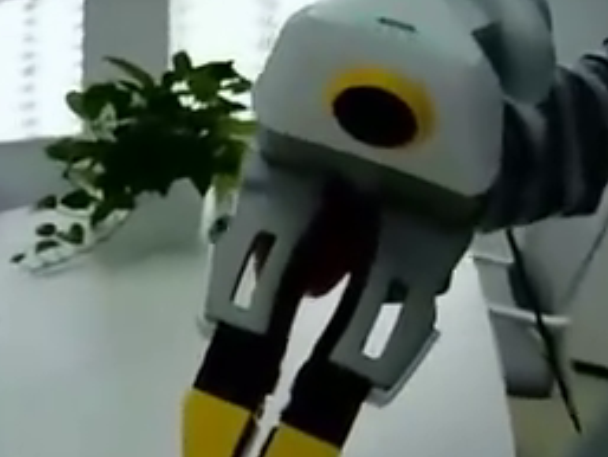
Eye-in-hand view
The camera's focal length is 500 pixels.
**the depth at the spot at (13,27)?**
123.0 in

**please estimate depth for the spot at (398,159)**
5.4 in

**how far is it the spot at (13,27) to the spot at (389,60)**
156.8 in

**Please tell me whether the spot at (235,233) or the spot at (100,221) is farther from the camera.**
the spot at (100,221)

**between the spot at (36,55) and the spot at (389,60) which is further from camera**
the spot at (36,55)

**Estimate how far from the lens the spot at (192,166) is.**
33.0 in

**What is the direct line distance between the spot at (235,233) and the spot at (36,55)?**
144.9 in

